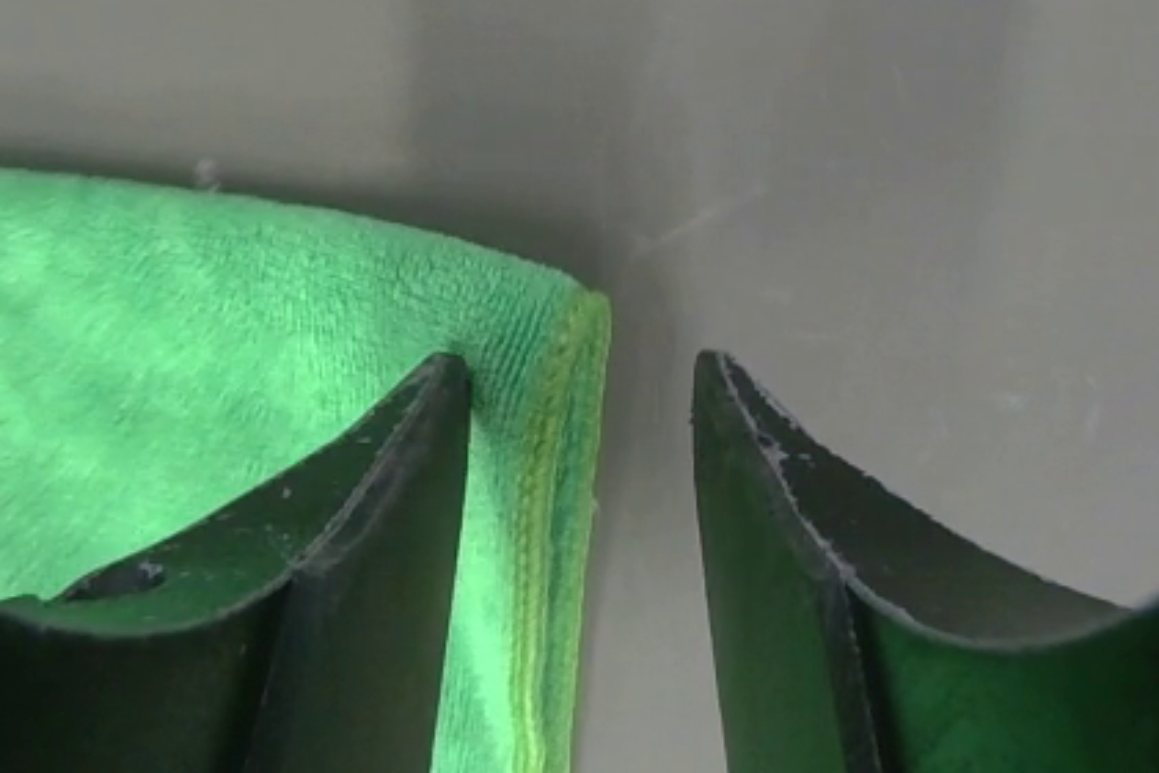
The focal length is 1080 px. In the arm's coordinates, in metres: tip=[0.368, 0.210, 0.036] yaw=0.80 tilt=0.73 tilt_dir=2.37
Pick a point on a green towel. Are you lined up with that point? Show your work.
Green towel: pixel (4, 375)
Where the gripper would land, going straight down: (579, 367)
Offset right in the picture ≈ -0.088 m
Offset up in the picture ≈ -0.005 m
Picture right, in the arm's axes = (cos(yaw), sin(yaw)) = (cos(0.80), sin(0.80)) = (0.697, 0.717)
Picture up, in the arm's axes = (-sin(yaw), cos(yaw)) = (-0.717, 0.697)
Move = offset right * picture right + offset up * picture up = -0.088 * (0.697, 0.717) + (-0.005) * (-0.717, 0.697) = (-0.058, -0.067) m
Goal = tip + move = (0.368, 0.210) + (-0.058, -0.067) = (0.310, 0.143) m
Length of the move = sqrt((-0.058)^2 + (-0.067)^2) = 0.089 m
Lined up (within 0.02 m)? 0.089 >= 0.02, so no
